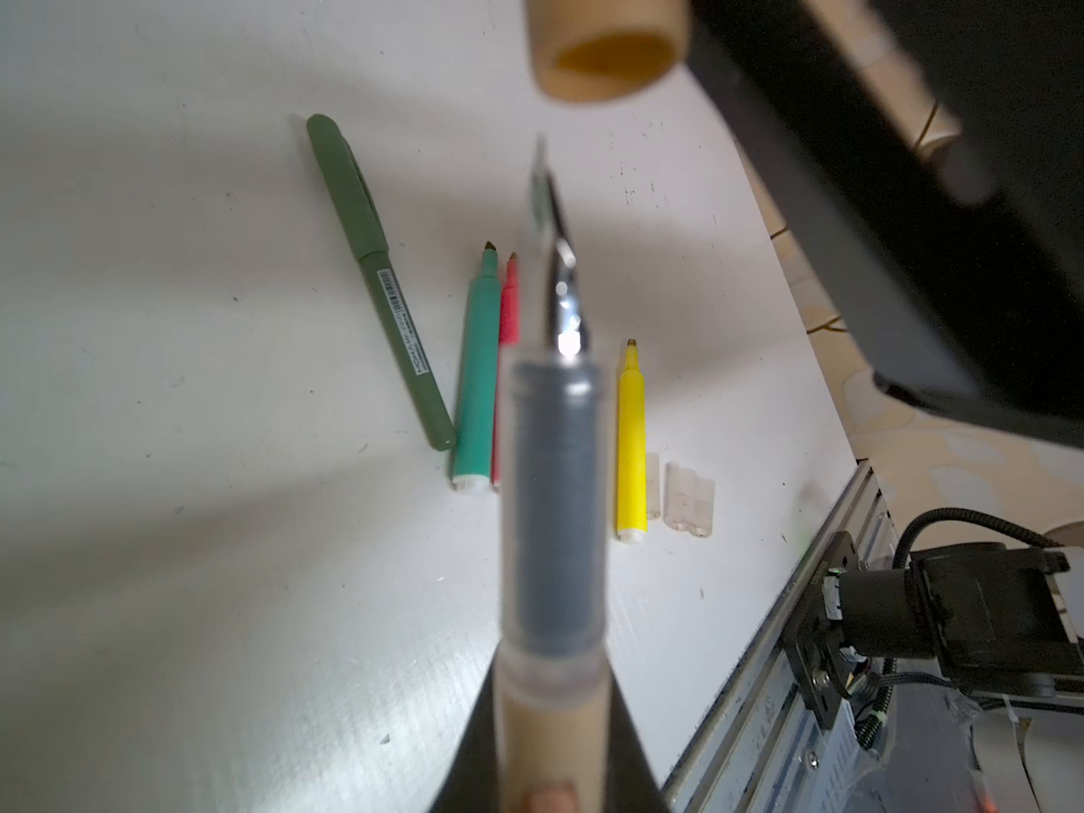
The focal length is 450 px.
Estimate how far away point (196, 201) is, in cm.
15.3
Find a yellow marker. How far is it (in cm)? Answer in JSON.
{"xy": [630, 478], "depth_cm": 25.2}
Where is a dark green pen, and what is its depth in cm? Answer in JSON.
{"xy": [341, 173], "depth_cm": 18.4}
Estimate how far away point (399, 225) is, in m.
0.206
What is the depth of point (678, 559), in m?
0.276
